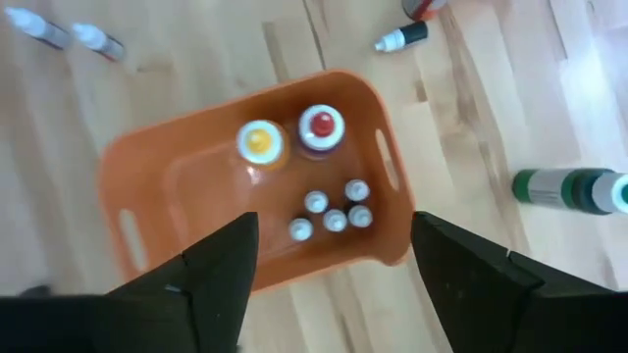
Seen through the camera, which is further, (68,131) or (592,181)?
(68,131)

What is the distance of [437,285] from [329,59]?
0.248m

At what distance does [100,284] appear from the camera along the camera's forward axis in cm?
28.9

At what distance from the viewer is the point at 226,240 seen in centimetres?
8.2

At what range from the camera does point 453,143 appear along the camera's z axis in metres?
0.303

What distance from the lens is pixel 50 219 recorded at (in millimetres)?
287

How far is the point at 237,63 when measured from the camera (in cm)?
29.4

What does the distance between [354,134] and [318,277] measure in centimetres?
13.5

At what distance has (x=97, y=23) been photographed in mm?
289

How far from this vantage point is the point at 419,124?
0.301 metres

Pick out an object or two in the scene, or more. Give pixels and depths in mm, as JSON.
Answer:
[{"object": "red-capped bottle", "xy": [320, 125], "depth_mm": 194}, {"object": "yellow-capped bottle", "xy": [259, 140], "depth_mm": 192}, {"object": "tray", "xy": [177, 186], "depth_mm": 290}]

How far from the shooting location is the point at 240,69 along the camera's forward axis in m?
0.294

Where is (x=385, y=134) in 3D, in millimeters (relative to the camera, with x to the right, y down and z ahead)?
(52, -29, 230)

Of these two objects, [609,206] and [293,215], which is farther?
[293,215]

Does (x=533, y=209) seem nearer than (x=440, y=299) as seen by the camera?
No

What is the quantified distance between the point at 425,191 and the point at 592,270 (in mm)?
183

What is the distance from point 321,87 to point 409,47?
0.398ft

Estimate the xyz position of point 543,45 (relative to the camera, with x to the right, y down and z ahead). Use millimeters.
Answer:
(223, -125, 306)
